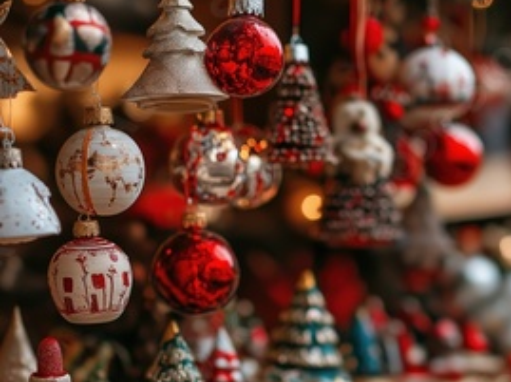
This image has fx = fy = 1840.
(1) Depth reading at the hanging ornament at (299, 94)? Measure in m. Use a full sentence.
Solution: The hanging ornament at (299, 94) lies at roughly 1.40 m from the camera.
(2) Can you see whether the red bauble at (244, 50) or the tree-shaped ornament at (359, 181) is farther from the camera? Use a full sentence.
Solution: Between the tree-shaped ornament at (359, 181) and the red bauble at (244, 50), the one that lies farther from the camera is the tree-shaped ornament.
